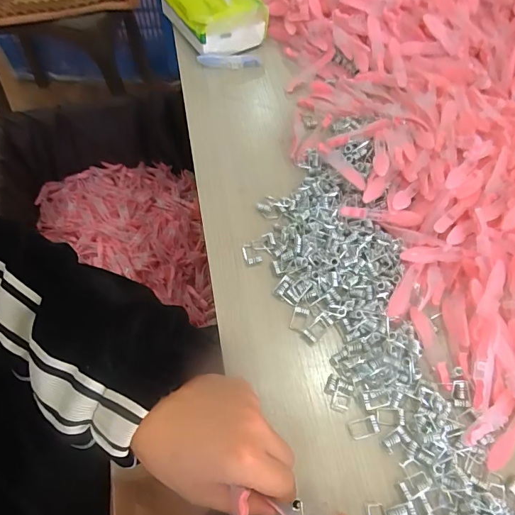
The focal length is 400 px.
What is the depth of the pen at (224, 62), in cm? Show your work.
Edges: (196, 61), (260, 61)
True size across the line of sight ≈ 7.9 cm
Apparent size = 260 - 196 = 64 px
Distance = focal length × true size / apparent size = 400 × 7.9 / 64 = 49.4 cm
